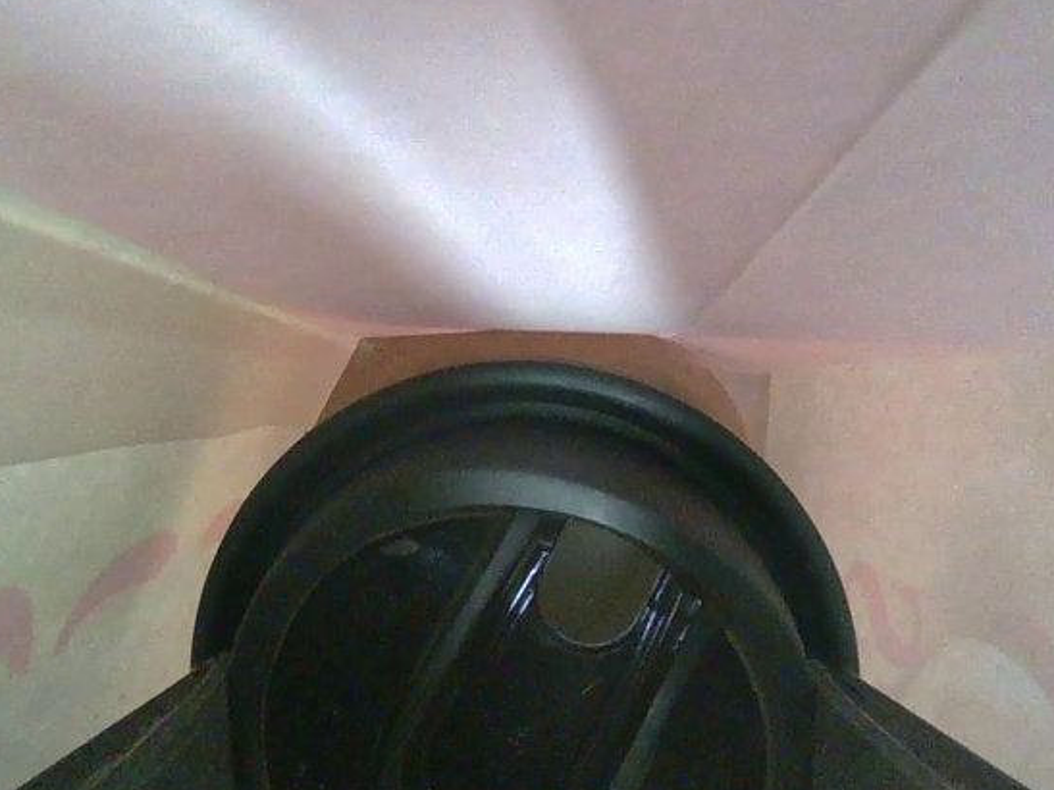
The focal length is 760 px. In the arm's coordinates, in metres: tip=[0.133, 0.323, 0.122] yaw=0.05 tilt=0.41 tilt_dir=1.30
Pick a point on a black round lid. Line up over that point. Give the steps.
Black round lid: at (523, 607)
Where the gripper would land: (516, 702)
Offset right in the image ≈ 0.001 m
Offset up in the image ≈ 0.012 m
Image right, in the arm's axes = (cos(yaw), sin(yaw)) = (cos(0.05), sin(0.05)) = (0.999, 0.050)
Image up, in the arm's axes = (-sin(yaw), cos(yaw)) = (-0.050, 0.999)
Move = offset right × image right + offset up × image up = 0.001 × (0.999, 0.050) + 0.012 × (-0.050, 0.999) = (0.000, 0.012) m
New position = tip + move = (0.133, 0.323) + (0.000, 0.012) = (0.133, 0.335) m
Length of the move = √(0.000² + 0.012²) = 0.012 m
Lined up before the move (within 0.02 m)? 0.012 < 0.02, so yes
